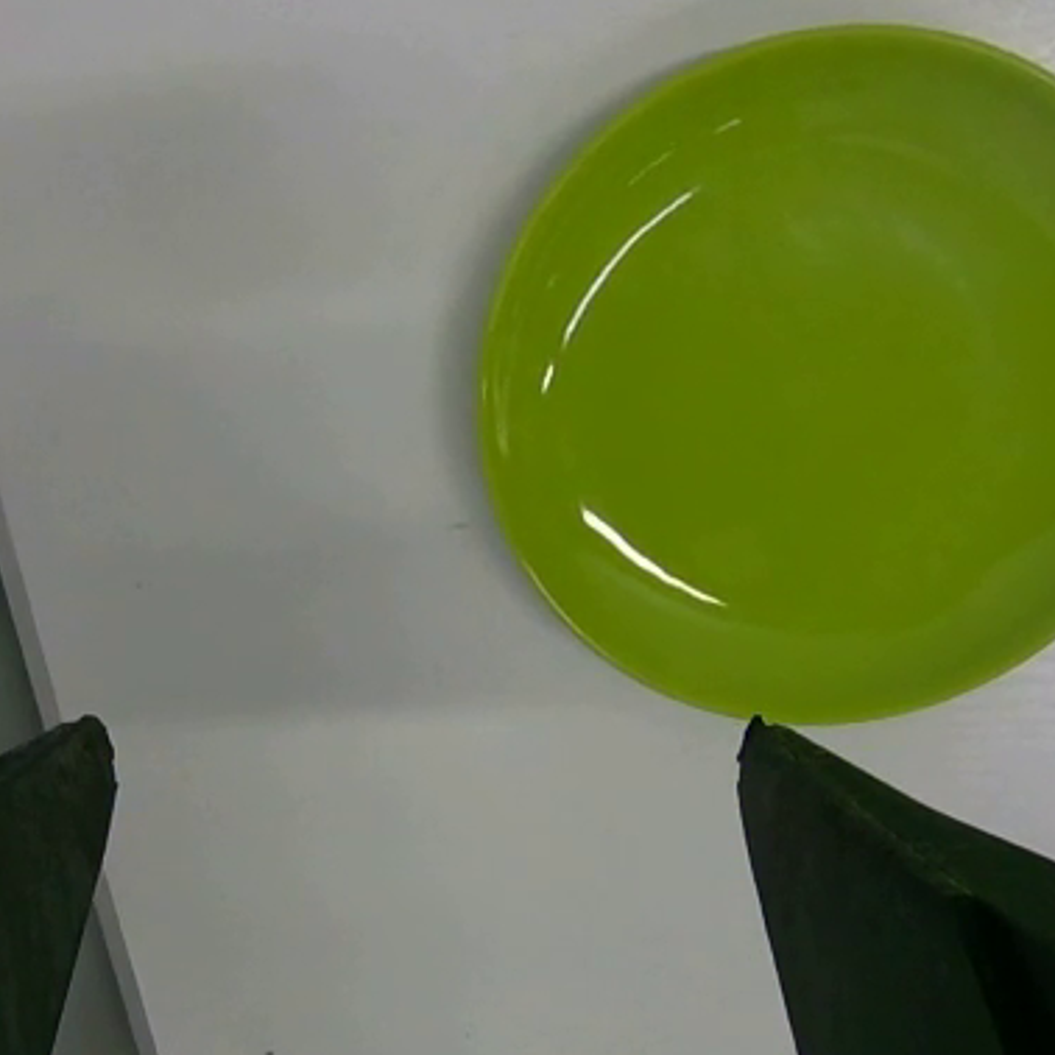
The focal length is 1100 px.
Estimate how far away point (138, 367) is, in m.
0.276
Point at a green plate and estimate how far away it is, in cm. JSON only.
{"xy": [847, 344], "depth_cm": 24.1}
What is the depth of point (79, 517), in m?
0.293
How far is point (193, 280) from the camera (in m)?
0.265
